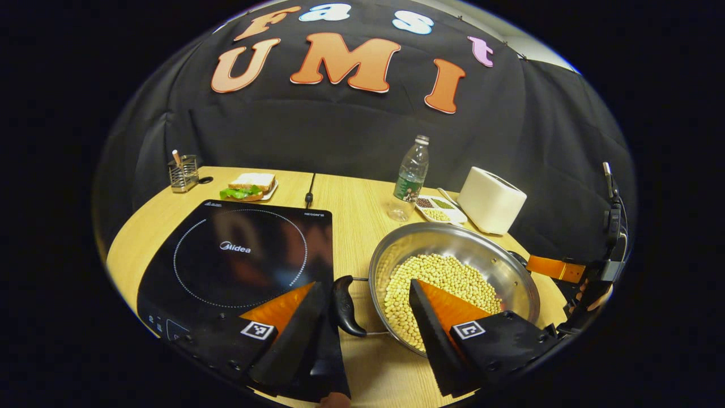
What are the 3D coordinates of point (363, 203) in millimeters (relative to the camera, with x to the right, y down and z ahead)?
(8, -10, 471)

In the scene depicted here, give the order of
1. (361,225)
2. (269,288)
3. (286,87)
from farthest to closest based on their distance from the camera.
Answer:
(286,87) → (361,225) → (269,288)

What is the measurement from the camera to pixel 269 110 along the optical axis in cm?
51.4

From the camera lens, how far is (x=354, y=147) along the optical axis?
633mm

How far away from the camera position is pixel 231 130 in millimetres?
533

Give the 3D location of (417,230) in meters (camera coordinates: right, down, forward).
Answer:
(0.090, 0.043, 0.277)

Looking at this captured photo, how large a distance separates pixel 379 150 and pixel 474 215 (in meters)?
0.42

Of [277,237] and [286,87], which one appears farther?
[286,87]

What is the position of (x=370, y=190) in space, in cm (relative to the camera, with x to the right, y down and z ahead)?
(2.9, -5.8, 56.2)

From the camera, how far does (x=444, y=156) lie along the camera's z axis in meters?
0.65

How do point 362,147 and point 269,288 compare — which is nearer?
point 269,288

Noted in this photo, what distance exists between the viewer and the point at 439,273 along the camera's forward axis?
25.8 centimetres

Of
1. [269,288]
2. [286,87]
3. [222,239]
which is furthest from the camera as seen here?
[286,87]

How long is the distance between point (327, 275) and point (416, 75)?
694 mm

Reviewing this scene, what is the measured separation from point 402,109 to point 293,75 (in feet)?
1.38

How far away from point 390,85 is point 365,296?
67.2cm

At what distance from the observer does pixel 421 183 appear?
0.37m

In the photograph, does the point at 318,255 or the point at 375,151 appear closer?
the point at 318,255

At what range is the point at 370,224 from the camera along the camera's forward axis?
38.8 cm

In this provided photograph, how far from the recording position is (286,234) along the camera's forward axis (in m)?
0.24

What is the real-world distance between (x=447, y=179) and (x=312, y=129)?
60.0cm

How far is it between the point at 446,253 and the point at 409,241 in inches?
3.54

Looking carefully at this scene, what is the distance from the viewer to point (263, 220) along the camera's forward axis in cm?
25.7
